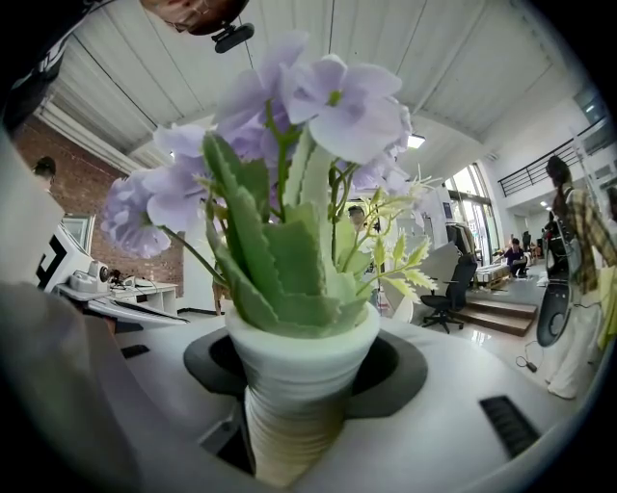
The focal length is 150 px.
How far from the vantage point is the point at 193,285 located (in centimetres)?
275.7

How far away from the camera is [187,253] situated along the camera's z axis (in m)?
2.858

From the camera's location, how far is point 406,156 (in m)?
2.151

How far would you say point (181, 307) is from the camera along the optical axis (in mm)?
2542

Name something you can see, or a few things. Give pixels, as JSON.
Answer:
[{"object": "white ribbed pot", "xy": [297, 390]}]

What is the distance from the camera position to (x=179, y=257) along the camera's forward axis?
8.936 ft
